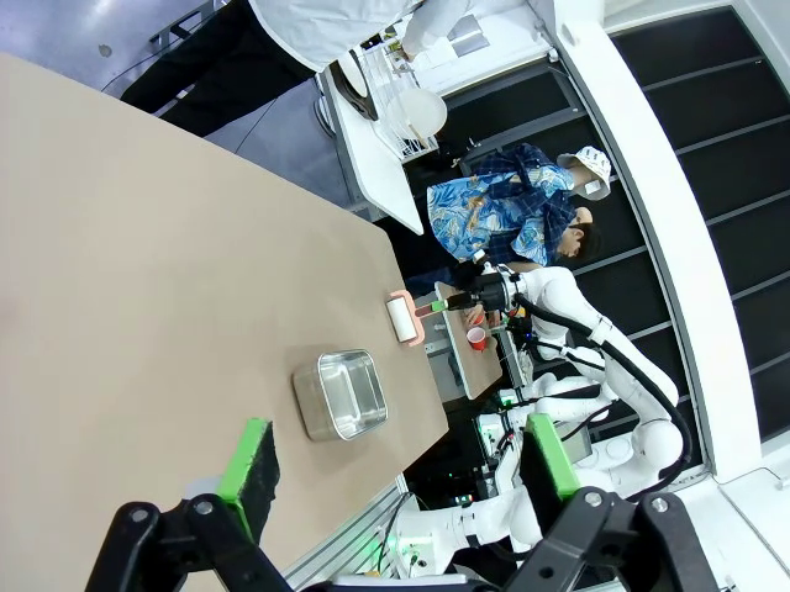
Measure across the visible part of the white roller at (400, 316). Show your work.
True size ≈ 10.2 cm
Endpoints: (394, 299), (409, 339)
Apparent size = √((409 − 394)² + (339 − 299)²) = 43 px
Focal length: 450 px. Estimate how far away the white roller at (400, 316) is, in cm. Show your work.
Depth = focal length × true size ÷ apparent size = 450 × 10.2 ÷ 43 = 106.7 cm
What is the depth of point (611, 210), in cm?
393.7
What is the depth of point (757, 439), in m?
3.227
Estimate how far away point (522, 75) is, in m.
4.334
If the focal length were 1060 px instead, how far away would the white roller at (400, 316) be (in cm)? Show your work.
Depth = focal length × true size ÷ apparent size = 1060 × 10.2 ÷ 43 = 251.4 cm
